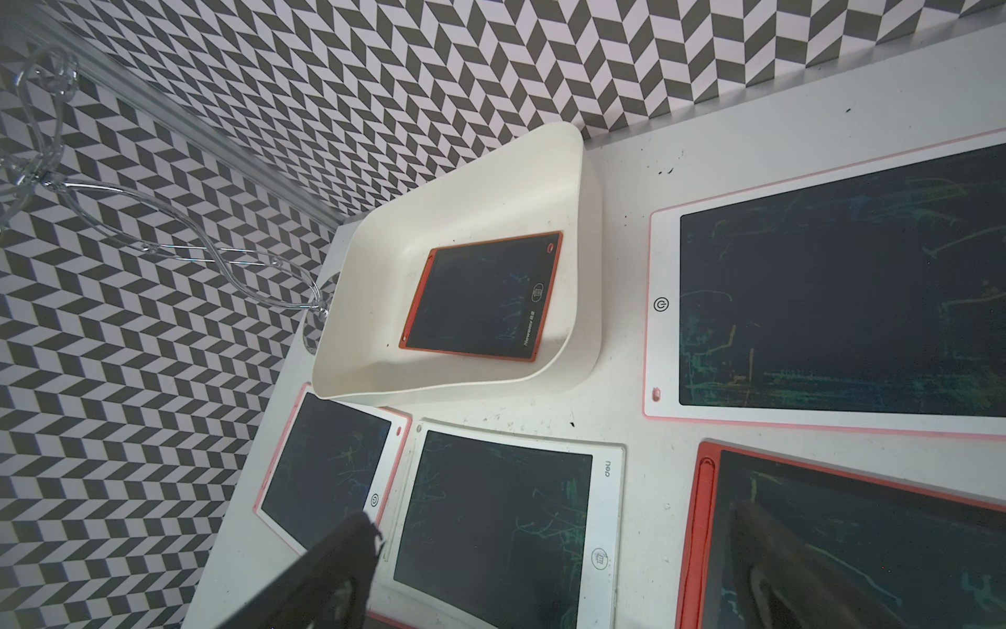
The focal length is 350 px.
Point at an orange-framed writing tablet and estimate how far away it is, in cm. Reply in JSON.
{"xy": [478, 296], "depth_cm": 43.4}
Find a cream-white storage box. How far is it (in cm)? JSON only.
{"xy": [478, 180], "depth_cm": 43.2}
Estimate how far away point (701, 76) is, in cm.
36.0
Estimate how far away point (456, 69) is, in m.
0.415
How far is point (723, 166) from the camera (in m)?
0.337
